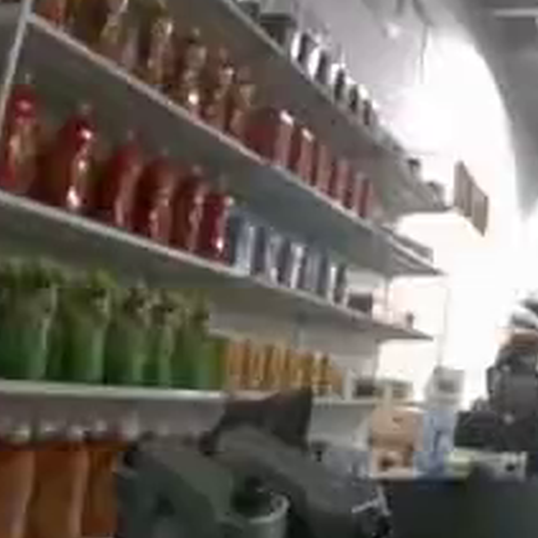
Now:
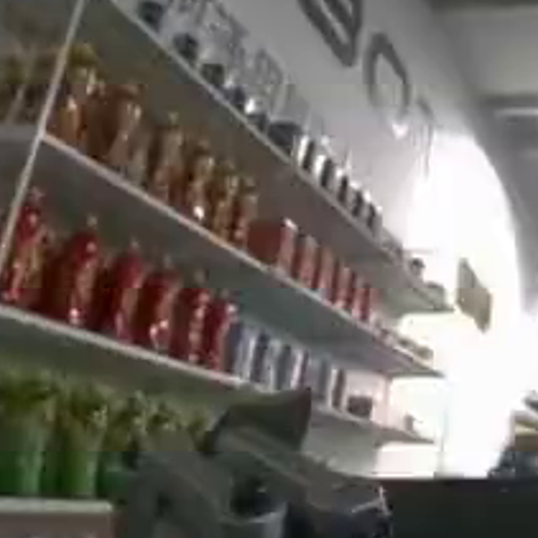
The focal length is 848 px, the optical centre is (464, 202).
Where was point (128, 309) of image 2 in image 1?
[126, 199]
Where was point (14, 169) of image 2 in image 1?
[1, 51]
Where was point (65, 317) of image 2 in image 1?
[62, 204]
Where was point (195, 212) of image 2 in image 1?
[189, 102]
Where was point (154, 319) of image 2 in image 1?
[152, 210]
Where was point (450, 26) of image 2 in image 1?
out of view
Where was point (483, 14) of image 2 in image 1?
out of view
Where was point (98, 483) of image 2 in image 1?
[104, 368]
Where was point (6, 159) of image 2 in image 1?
out of view
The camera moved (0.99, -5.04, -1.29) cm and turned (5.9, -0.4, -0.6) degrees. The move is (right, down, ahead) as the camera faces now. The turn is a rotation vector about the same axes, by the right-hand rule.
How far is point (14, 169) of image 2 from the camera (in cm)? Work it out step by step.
Match in image 1: (1, 51)
Lens distortion: small
Without the rotation = (1, 51) rotated by (-5.9, 0.4, 0.6) degrees = (16, 135)
Disparity in y = 135 − 169 = -34 px
Pixels from centre = 135 − 202 = -67 px
Depth = (focal length × move down − pixels from centre × move ahead) / disparity = (848 × (-5.04) − (-67) × (-1.29)) / (-34) = (-4273.92 − 86.43) / (-34) = -4360.35 / (-34) = 128.2 cm
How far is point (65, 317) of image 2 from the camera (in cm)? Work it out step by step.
Match in image 1: (62, 204)
Lens distortion: small
Without the rotation = (62, 204) rotated by (-5.9, 0.4, 0.6) degrees = (67, 287)
Disparity in y = 287 − 317 = -30 px
Pixels from centre = 287 − 202 = 85 px
Depth = (focal length × move down − pixels from centre × move ahead) / disparity = (848 × (-5.04) − 85 × (-1.29)) / (-30) = (-4273.92 − (-109.65)) / (-30) = -4164.27 / (-30) = 138.8 cm
